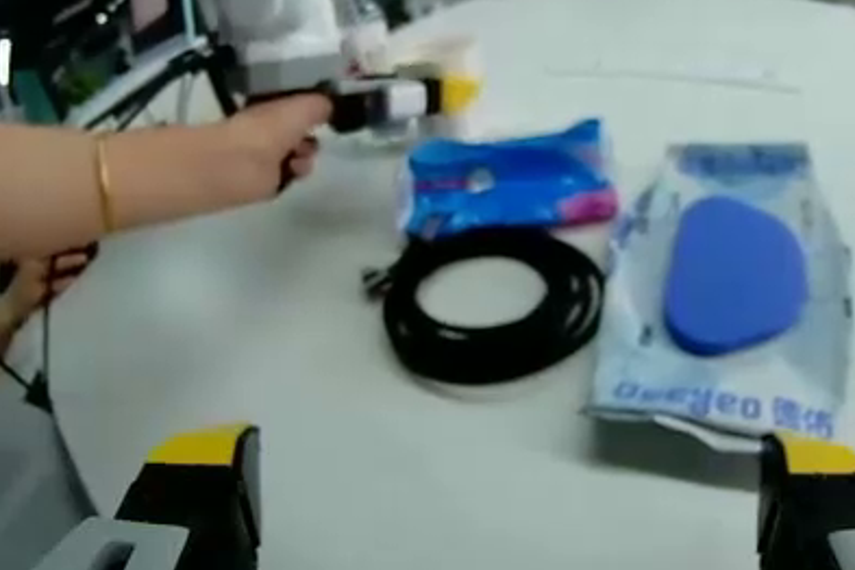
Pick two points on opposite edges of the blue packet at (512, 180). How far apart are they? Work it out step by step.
Real size ≈ 12.9 cm
Edges: (406, 193), (604, 169)
Apparent size = √((604 - 406)² + (193 - 169)²) = 199 px
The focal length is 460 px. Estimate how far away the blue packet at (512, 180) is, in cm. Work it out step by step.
Distance = focal length × real size / apparent size = 460 × 12.9 / 199 = 29.8 cm
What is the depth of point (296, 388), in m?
0.211
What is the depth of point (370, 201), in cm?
34.3
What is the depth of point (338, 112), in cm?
27.8
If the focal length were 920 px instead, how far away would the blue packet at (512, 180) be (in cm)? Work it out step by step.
Distance = focal length × real size / apparent size = 920 × 12.9 / 199 = 59.6 cm
